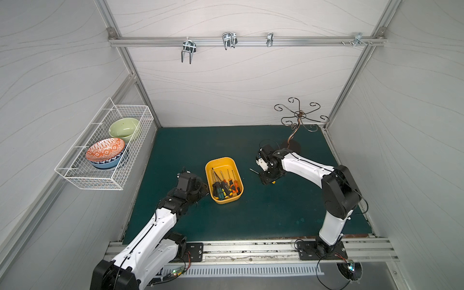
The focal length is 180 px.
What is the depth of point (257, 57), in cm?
90.5
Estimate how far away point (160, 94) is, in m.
1.068
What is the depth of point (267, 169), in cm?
80.3
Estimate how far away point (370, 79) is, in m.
0.877
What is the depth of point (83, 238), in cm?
64.3
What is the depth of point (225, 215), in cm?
85.2
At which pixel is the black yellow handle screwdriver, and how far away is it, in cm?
(215, 184), 92.0 cm
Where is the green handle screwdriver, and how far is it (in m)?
(218, 186), 0.909 m
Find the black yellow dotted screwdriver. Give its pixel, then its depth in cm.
(227, 188), 89.0 cm
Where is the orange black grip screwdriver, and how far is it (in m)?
(237, 189), 0.906 m
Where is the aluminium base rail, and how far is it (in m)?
(273, 253), 0.758 m
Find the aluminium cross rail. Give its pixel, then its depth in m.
(113, 40), 0.778 m
